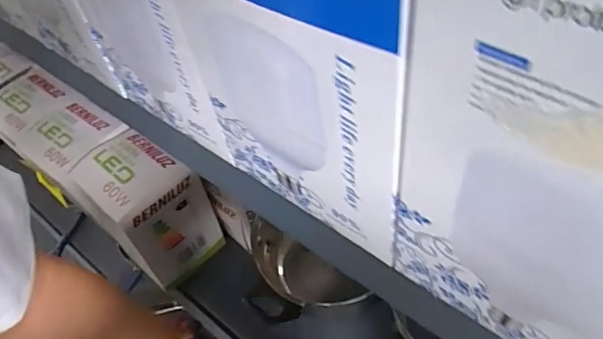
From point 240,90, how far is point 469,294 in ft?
0.468

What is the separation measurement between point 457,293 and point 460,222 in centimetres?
5.6

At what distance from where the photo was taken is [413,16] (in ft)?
0.433

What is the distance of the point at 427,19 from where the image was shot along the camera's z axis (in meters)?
0.131

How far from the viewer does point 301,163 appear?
24.0 centimetres

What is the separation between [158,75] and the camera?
29.5cm

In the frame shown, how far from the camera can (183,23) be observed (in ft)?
0.757

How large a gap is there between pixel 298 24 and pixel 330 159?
0.227 feet

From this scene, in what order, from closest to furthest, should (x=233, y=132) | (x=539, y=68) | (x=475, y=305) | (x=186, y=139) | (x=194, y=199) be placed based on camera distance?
1. (x=539, y=68)
2. (x=475, y=305)
3. (x=233, y=132)
4. (x=186, y=139)
5. (x=194, y=199)

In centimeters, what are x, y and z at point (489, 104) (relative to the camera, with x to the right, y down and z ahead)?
(5.3, -1.8, 13.4)

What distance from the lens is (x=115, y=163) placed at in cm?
66.6

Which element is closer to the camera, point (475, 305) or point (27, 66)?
point (475, 305)

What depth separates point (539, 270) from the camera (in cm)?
16.8

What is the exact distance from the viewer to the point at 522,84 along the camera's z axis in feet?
0.402

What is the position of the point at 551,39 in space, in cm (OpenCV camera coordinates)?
(5.7, -3.0, 10.9)

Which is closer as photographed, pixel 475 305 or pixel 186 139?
pixel 475 305

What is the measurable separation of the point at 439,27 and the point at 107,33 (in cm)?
25.0

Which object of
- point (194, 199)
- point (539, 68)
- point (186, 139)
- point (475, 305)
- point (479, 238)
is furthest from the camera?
point (194, 199)

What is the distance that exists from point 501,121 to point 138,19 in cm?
20.4

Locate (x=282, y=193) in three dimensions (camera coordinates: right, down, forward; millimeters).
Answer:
(-12, 15, 290)

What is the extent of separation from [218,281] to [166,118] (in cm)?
49.1

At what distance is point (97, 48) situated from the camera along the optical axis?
0.342 metres

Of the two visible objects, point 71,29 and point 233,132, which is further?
point 71,29
